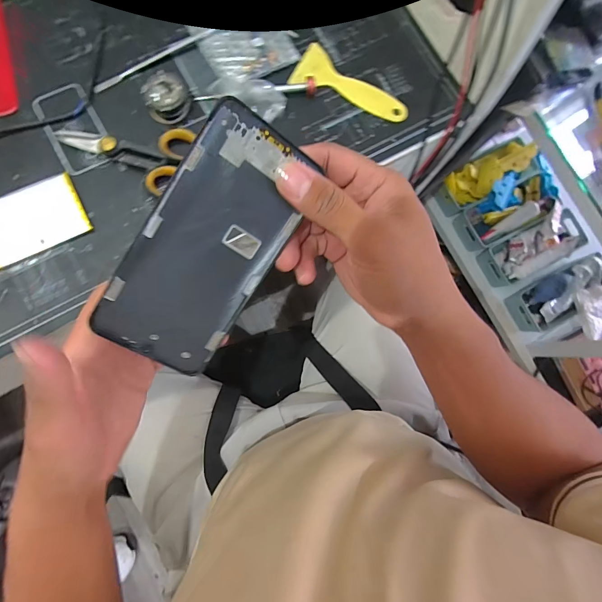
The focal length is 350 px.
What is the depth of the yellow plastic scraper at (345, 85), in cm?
36.7
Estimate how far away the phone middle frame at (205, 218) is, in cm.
20.4
